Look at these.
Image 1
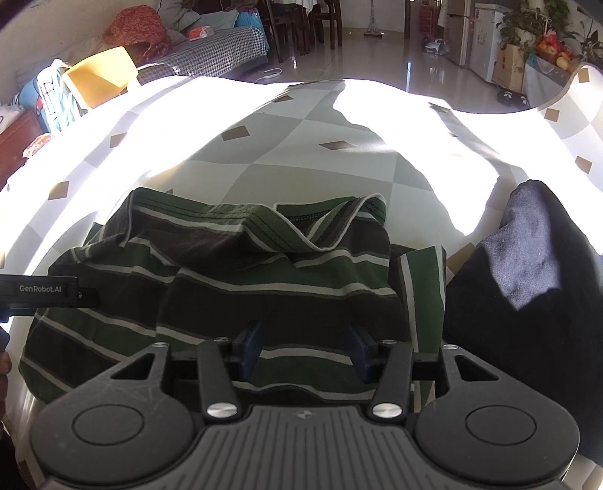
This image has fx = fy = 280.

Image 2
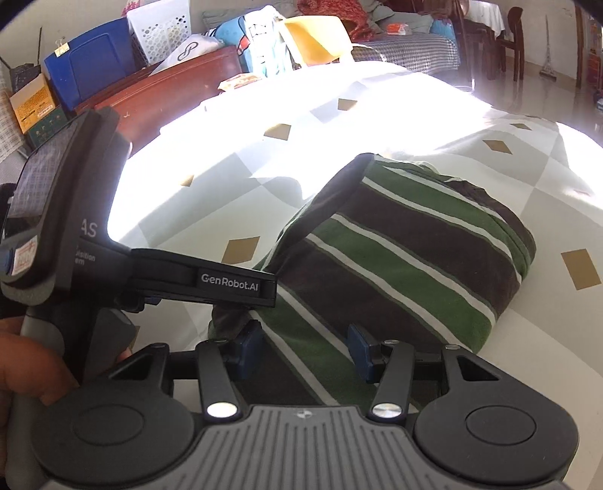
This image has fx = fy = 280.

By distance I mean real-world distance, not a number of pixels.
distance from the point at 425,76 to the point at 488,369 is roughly 35.3 inches
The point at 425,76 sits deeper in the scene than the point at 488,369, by 23.2 inches.
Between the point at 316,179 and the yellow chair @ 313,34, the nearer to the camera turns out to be the point at 316,179.
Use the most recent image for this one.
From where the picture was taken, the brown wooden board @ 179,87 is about 22.6 inches away.
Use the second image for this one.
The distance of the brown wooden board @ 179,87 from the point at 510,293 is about 30.9 inches.
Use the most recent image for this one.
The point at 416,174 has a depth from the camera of 8.7 inches.
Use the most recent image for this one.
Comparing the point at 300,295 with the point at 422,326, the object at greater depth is the point at 300,295.
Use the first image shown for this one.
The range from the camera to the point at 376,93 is 22.0 inches.
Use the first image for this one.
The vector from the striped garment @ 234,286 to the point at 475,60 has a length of 110.4 inches.
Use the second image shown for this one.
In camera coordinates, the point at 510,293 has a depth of 5.7 inches.
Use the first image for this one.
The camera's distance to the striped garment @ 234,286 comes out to 8.1 inches.
